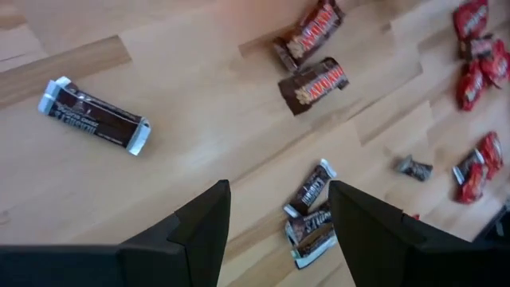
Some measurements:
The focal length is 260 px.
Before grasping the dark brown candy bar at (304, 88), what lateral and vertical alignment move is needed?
Right by 1.5 inches, then up by 0.8 inches.
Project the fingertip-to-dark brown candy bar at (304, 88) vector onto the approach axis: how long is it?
Approx. 7.1 inches.
